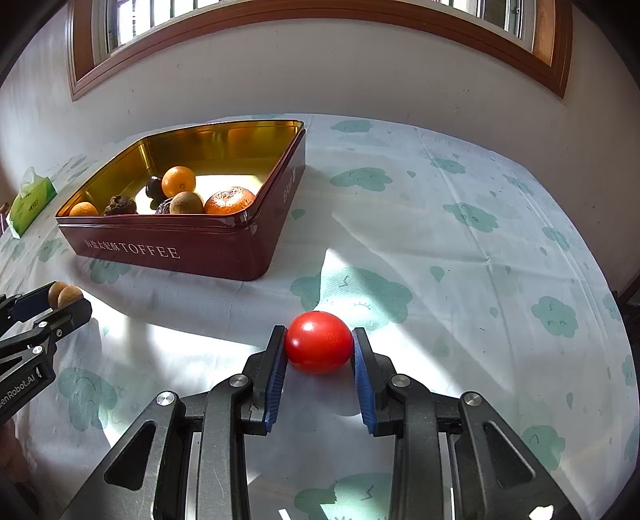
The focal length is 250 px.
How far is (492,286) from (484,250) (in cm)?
4.1

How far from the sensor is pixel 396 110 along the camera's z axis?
447mm

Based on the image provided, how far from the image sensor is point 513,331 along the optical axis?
12.8 centimetres

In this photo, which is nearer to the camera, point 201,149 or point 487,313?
point 487,313

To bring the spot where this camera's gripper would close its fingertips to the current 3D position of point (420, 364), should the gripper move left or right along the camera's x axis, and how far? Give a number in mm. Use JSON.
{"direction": "right", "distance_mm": 54}

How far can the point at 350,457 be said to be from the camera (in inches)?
3.51

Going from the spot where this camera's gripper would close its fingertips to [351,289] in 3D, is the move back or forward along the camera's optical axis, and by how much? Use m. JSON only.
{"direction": "forward", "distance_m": 0.021}

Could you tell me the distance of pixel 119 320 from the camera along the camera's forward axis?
12.7 cm

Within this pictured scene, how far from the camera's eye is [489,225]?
0.202 meters

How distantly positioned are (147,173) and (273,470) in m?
0.360

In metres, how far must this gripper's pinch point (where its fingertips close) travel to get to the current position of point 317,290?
0.032

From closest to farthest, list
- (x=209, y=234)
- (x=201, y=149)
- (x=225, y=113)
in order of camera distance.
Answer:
(x=209, y=234), (x=201, y=149), (x=225, y=113)

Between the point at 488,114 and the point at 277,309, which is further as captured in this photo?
the point at 488,114

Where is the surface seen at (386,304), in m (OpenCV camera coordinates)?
(0.041, 0.020, 0.144)

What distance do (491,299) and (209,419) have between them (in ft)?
0.595

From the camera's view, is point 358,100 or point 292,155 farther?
point 358,100

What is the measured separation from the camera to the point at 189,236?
127mm

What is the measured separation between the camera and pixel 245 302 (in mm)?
143

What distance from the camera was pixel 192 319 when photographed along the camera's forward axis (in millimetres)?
134

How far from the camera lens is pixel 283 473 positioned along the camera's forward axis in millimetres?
83

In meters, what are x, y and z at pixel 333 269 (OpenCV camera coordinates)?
(0.009, -0.002, 0.161)

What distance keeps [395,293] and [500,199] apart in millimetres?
231

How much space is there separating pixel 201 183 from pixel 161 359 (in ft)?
0.624

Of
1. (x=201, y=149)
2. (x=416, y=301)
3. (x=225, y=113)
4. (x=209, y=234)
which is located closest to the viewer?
(x=209, y=234)

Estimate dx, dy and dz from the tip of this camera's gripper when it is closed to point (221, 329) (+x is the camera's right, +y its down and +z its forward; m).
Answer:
(-0.057, -0.004, 0.001)

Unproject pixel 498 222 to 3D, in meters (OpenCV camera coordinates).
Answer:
(0.191, -0.053, 0.208)

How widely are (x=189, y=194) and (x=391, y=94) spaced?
0.500 metres
